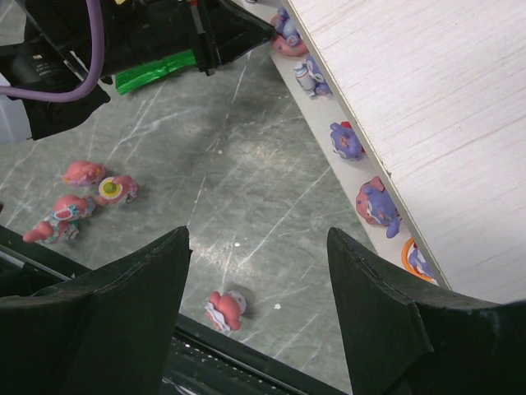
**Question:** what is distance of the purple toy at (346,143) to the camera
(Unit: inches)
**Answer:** 13.4 inches

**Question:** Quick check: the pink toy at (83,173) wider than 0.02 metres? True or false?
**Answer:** true

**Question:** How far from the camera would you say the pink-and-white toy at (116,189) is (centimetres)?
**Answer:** 47.2 centimetres

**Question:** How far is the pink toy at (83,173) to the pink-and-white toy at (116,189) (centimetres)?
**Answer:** 6.3 centimetres

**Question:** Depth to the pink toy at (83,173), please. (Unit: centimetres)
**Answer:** 48.5 centimetres

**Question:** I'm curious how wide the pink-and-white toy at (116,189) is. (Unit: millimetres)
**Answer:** 38 millimetres

